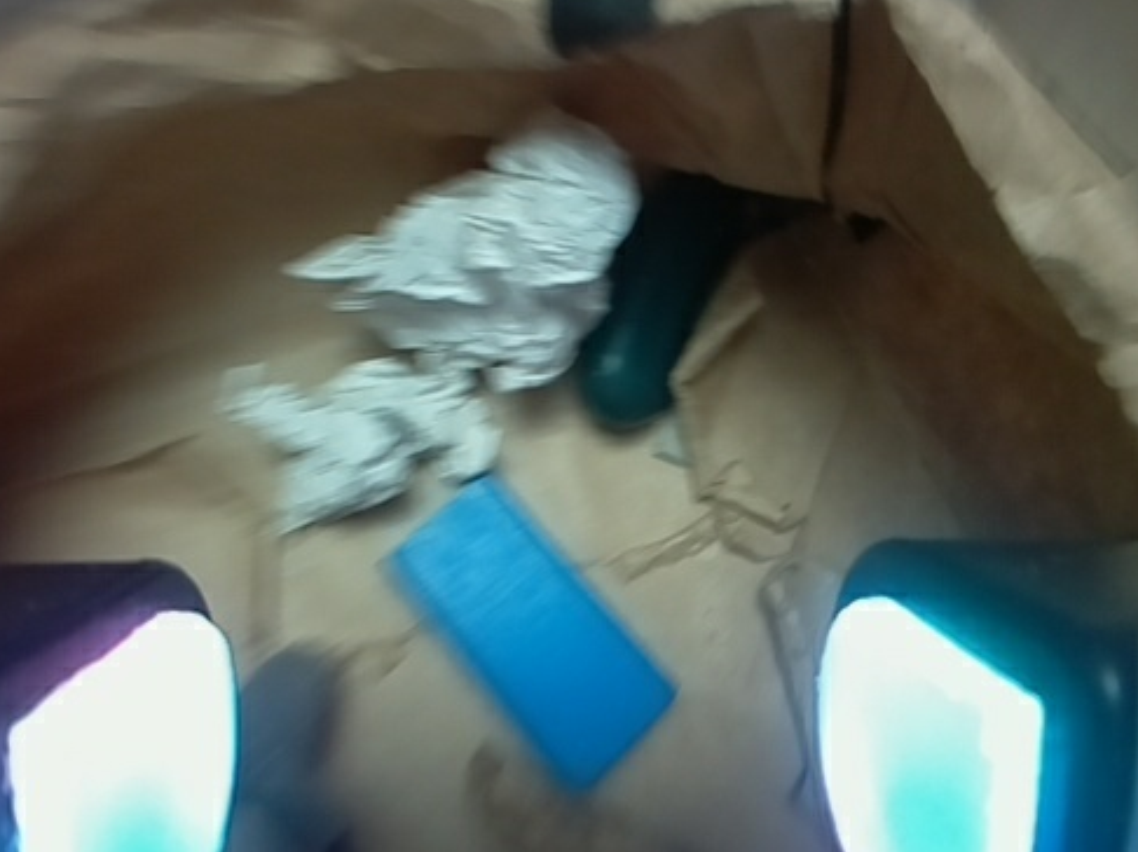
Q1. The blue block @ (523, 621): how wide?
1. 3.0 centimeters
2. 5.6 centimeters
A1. 1. 3.0 centimeters

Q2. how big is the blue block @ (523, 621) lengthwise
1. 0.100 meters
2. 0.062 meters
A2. 2. 0.062 meters

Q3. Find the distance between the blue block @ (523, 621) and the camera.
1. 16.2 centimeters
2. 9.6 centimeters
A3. 1. 16.2 centimeters

